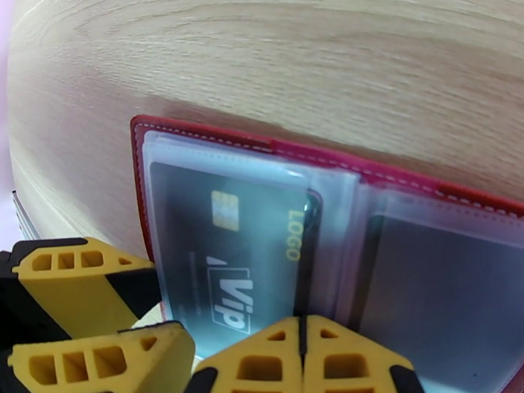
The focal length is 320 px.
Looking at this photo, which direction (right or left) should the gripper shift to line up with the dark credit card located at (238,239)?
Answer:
Left.
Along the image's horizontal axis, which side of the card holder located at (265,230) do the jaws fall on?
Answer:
Right.
